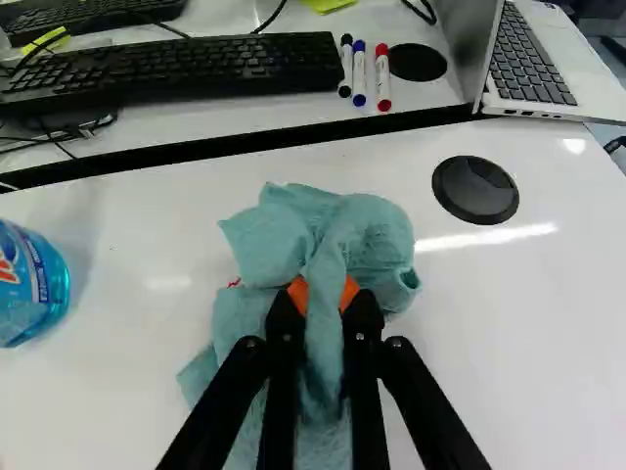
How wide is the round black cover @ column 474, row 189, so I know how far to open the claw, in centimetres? 9 cm
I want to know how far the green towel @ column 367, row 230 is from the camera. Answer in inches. 6 in
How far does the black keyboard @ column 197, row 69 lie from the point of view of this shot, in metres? 0.28 m
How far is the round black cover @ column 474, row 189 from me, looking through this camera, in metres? 0.25 m
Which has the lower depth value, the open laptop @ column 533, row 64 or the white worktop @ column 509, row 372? The white worktop
